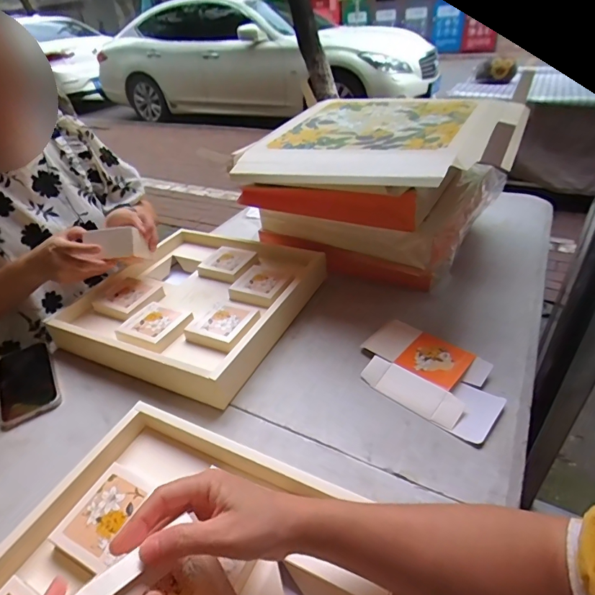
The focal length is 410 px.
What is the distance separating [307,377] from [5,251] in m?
0.617

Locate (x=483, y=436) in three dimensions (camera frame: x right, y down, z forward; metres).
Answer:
(0.223, 0.167, 0.485)

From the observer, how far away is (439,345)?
23.63 inches

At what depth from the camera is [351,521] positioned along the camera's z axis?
0.305 m

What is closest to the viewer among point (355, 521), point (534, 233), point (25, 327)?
point (355, 521)

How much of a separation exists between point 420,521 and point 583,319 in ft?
1.959

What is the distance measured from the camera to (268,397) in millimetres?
570

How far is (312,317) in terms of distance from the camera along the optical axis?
0.711 meters

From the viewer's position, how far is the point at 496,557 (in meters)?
0.295

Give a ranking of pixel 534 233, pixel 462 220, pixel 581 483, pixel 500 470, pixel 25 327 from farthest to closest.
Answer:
pixel 581 483, pixel 534 233, pixel 25 327, pixel 462 220, pixel 500 470

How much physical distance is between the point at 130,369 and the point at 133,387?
2.8 centimetres

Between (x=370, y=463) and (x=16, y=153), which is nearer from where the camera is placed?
(x=370, y=463)

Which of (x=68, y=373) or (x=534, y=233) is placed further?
(x=534, y=233)

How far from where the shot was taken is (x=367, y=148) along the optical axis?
0.638 meters

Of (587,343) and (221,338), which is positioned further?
(587,343)

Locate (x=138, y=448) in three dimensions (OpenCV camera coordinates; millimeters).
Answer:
(-186, 177, 474)

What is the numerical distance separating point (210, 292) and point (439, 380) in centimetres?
40.7

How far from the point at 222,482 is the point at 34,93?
2.761 ft

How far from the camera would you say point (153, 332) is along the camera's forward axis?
0.619 m

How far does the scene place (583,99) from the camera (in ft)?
5.381

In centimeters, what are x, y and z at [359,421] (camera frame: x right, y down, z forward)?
(8.0, 16.0, 52.1)

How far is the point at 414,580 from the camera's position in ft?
0.974

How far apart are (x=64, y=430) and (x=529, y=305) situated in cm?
73.1
